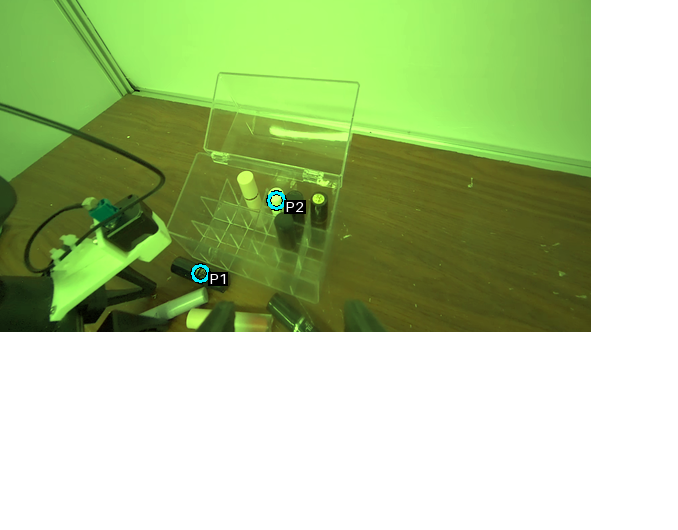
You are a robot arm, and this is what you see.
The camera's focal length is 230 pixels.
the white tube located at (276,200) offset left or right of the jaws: 0.3 centimeters to the left
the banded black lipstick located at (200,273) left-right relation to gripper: left
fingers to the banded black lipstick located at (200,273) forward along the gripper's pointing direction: 14.4 centimeters
